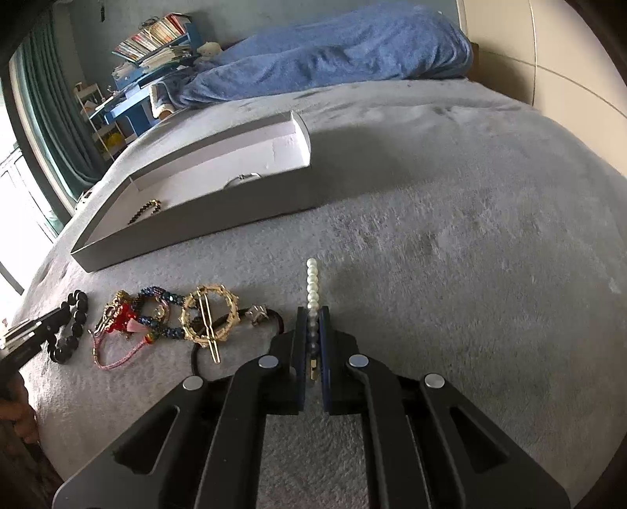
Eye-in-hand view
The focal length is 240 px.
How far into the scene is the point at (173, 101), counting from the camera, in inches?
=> roughly 30.8 in
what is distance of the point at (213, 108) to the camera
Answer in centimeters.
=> roughly 76.0 cm
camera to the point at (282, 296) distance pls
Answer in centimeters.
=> roughly 13.8 cm
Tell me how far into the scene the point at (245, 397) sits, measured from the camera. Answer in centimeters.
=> roughly 6.1 cm
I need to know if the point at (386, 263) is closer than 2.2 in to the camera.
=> no
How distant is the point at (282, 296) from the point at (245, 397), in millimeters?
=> roughly 80 mm
